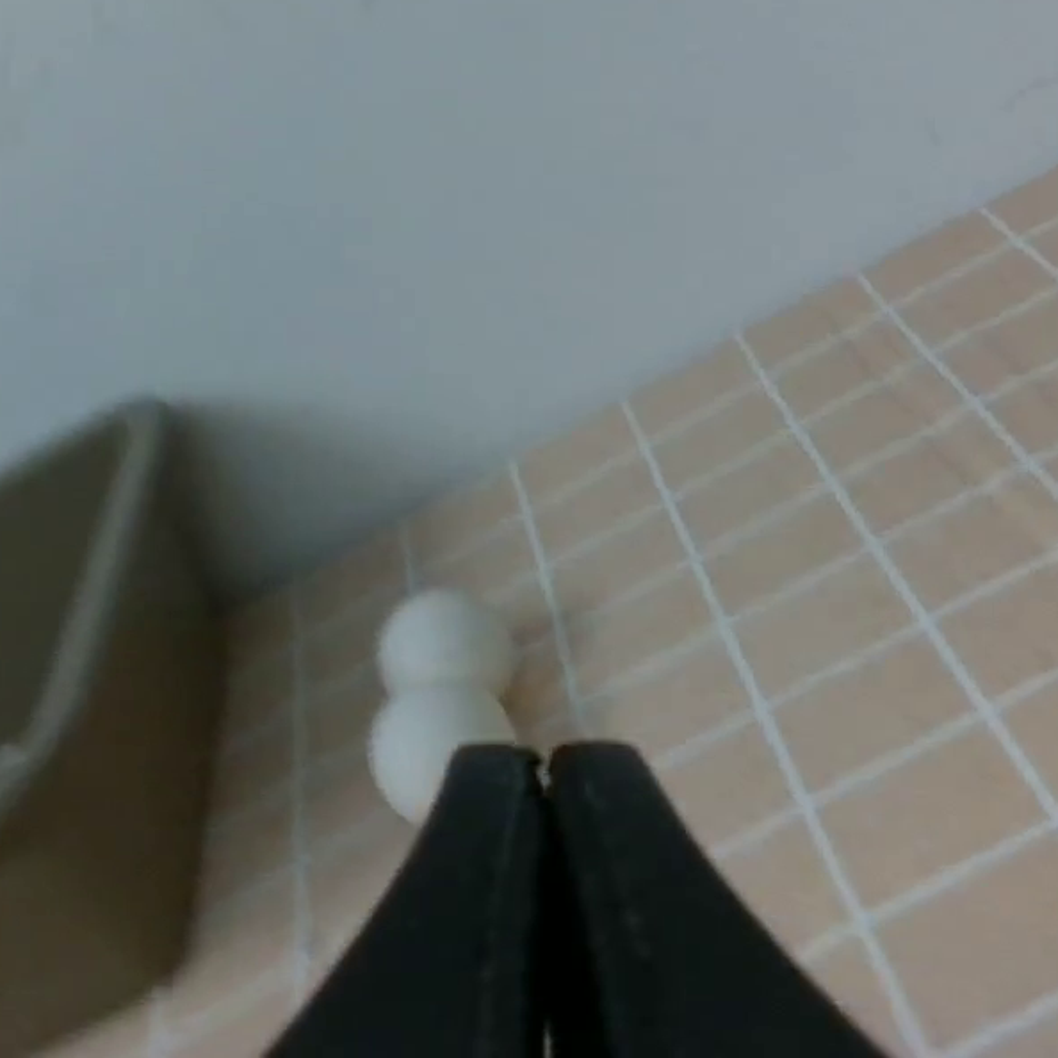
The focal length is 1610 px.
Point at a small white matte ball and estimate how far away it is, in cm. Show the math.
Location: (437, 716)
Edge pixels: (377, 783), (482, 692)
Size in the image = √((482 − 377)² + (783 − 692)²) = 139 px
Actual size ≈ 3.7 cm
Distance from the camera = focal length × actual size ÷ size in the image = 1610 × 3.7 ÷ 139 = 42.9 cm
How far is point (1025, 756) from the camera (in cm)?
36.1
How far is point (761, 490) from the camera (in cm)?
50.2
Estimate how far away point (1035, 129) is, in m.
0.57
